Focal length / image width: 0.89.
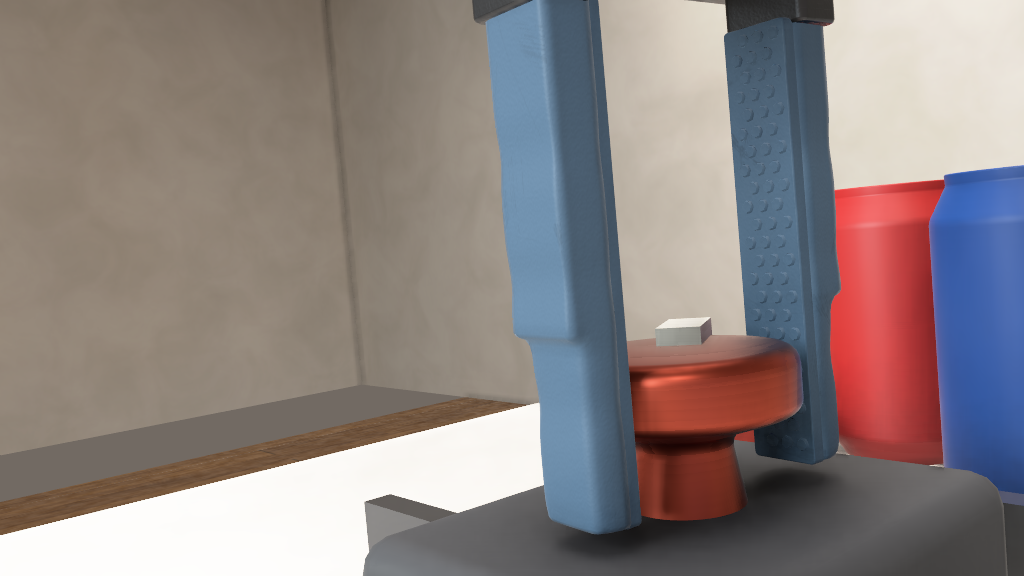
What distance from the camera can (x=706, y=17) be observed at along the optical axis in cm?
366.9

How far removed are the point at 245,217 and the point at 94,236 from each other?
86.5 centimetres

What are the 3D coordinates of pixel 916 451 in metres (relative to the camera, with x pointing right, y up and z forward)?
(0.169, -0.068, 0.384)

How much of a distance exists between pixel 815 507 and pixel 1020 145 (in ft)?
10.139

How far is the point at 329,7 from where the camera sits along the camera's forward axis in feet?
19.055

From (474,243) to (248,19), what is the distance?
2023 millimetres

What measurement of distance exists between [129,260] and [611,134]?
275.4 cm

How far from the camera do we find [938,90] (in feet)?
9.885

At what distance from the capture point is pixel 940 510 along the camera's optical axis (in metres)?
0.189

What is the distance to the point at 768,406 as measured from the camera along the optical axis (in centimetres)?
17.9

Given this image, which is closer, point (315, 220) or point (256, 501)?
point (256, 501)

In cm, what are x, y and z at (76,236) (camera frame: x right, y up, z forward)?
(-230.3, 27.2, 485.4)

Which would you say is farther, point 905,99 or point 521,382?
point 521,382

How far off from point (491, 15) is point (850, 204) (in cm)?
26.6

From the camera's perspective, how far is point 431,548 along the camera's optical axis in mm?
186

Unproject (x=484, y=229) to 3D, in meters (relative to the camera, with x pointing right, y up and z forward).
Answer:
(-0.146, 0.310, 4.862)

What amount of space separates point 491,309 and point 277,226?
5.192 ft

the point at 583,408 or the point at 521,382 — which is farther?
the point at 521,382

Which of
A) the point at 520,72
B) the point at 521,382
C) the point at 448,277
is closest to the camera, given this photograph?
the point at 520,72

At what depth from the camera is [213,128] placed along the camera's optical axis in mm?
5351

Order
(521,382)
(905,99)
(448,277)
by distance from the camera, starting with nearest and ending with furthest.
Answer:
(905,99)
(521,382)
(448,277)

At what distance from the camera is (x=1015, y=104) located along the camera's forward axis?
284.1 centimetres

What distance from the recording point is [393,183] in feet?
17.927
